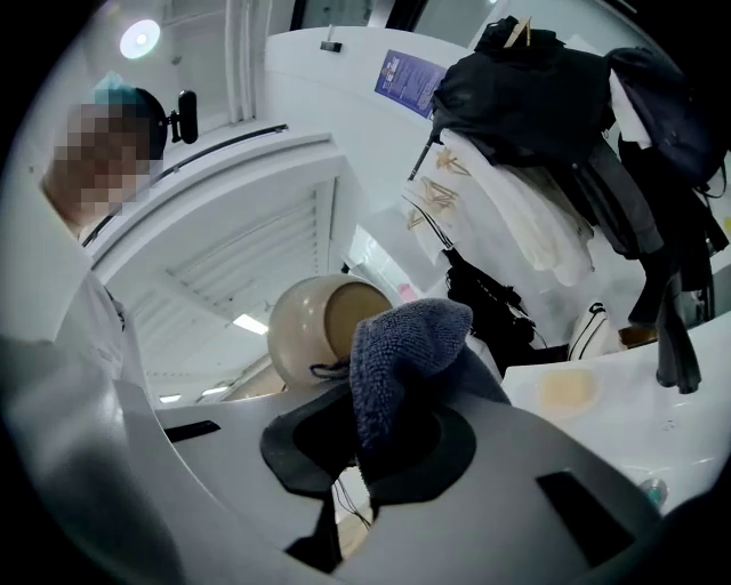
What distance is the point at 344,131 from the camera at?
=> 113.2 cm
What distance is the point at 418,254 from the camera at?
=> 113.6 cm
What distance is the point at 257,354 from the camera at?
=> 419.3 cm
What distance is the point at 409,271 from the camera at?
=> 106.6 cm
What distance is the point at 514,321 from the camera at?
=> 70.9 cm
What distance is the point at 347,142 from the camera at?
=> 118.5 cm
